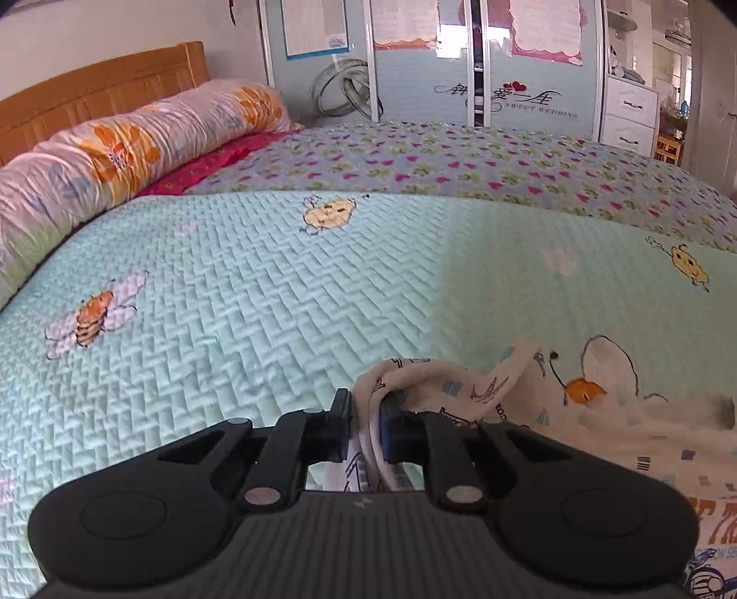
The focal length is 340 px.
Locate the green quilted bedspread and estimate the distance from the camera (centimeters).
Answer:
(258, 295), 35.9 centimeters

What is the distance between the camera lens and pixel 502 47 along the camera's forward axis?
1.33 meters

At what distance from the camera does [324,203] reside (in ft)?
1.74

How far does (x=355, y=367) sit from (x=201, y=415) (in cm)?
13.3

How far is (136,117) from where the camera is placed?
60.5 cm

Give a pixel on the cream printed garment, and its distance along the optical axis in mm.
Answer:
(599, 443), 181 mm

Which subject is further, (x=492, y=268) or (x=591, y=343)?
(x=492, y=268)

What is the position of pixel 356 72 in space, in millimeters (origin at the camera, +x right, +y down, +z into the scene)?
(-38, -1431, 1676)

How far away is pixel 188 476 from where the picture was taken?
0.198 feet

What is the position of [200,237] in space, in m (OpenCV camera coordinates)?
(-0.257, -0.119, 0.490)

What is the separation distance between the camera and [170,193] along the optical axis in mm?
727

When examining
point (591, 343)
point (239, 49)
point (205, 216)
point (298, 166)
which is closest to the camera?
point (591, 343)

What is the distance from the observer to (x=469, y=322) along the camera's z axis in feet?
0.99

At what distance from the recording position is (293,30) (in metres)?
1.54

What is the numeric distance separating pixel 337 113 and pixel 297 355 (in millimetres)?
2048

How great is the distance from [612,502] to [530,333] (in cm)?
25.8

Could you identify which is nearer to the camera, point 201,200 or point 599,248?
point 599,248

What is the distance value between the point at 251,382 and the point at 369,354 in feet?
0.33

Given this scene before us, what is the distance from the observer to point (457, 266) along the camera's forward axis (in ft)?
1.21
